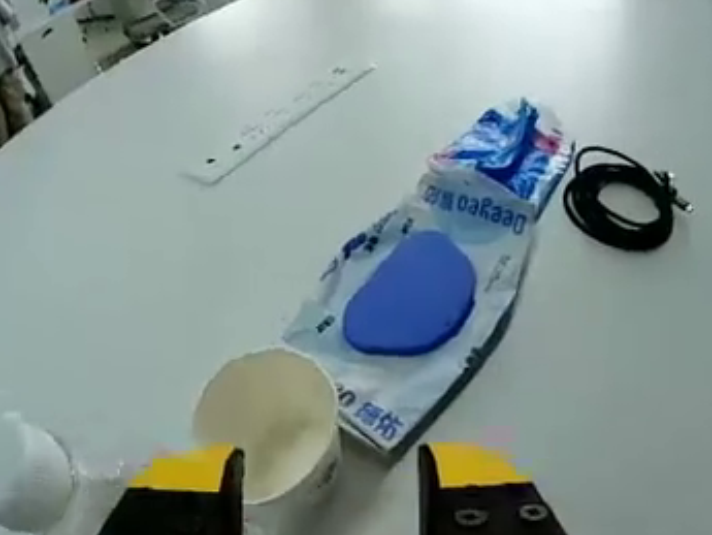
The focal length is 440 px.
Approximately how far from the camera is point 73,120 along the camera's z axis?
0.620 m

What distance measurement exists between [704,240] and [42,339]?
0.610 meters

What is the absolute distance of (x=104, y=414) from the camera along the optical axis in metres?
0.269

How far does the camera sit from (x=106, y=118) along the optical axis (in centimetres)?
58.8

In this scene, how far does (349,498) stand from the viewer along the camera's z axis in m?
0.223

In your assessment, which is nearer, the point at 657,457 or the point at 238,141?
the point at 657,457

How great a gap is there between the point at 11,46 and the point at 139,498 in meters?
2.880

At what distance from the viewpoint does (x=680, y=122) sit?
417 mm

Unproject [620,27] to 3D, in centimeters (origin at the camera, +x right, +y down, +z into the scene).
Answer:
(51.7, -45.1, 62.9)

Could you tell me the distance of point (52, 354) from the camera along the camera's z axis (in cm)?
30.7

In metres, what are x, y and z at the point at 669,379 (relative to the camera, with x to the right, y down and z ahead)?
(0.217, 0.078, 0.235)

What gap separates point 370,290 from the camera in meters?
0.299

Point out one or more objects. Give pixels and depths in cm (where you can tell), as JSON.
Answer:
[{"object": "crumpled clear plastic cup", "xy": [19, 471]}, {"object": "blue disc", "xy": [409, 294], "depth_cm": 29.5}, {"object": "cream paper cup", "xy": [269, 422], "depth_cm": 22.3}, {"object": "blue-and-white packet", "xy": [504, 153], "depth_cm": 36.0}, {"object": "power strip", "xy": [277, 120], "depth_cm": 48.8}, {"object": "white table", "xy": [174, 261], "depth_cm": 36.0}]

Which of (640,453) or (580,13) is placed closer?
(640,453)

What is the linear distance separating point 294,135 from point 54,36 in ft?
9.429

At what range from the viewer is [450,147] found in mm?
403

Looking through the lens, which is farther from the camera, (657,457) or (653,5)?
(653,5)

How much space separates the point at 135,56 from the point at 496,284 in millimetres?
893
